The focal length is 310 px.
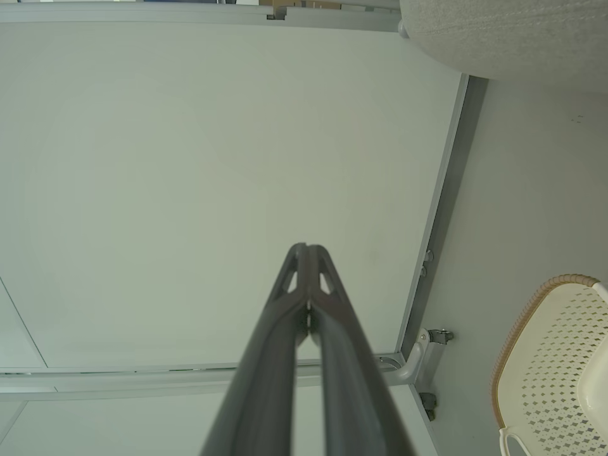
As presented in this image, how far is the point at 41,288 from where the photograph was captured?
2.755ft

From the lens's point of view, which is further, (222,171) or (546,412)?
(222,171)

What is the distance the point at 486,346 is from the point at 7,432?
4.149 feet

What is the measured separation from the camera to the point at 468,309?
0.784m

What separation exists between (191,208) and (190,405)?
567 mm

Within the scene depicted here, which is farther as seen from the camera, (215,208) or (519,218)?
(215,208)

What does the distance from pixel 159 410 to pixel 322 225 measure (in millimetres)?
692

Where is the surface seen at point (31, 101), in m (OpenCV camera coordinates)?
(-0.571, -0.267, 0.618)

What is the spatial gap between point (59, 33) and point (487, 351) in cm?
112.7

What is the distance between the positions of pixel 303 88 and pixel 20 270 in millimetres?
885

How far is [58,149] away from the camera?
2.195 feet

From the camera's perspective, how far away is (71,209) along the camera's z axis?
0.736m

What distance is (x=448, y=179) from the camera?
827mm

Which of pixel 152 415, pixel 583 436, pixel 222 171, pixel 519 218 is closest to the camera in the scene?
pixel 583 436

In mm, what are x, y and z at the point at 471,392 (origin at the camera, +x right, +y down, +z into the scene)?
(422, 416, 777)

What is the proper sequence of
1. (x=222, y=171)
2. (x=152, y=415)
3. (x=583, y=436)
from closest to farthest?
(x=583, y=436), (x=222, y=171), (x=152, y=415)

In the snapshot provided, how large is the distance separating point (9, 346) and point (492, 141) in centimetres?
147.1

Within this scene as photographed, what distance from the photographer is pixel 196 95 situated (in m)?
0.646

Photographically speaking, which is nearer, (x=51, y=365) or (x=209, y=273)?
(x=209, y=273)

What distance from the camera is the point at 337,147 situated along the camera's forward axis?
28.42 inches

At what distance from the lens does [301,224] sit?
808mm

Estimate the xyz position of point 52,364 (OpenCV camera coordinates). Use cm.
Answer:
(-82.8, 45.1, 97.8)

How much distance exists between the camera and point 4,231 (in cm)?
74.8
